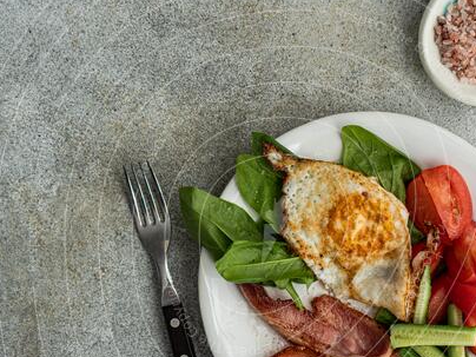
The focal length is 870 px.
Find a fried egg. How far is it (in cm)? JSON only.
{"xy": [346, 231], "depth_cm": 57.8}
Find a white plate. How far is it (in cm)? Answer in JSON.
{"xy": [262, 341], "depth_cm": 60.2}
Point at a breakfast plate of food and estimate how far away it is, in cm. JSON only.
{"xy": [359, 278], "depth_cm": 58.9}
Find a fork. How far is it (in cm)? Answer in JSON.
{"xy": [170, 299], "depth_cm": 61.2}
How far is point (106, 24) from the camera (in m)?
0.63
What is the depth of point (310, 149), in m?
0.60
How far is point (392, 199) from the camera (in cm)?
58.4
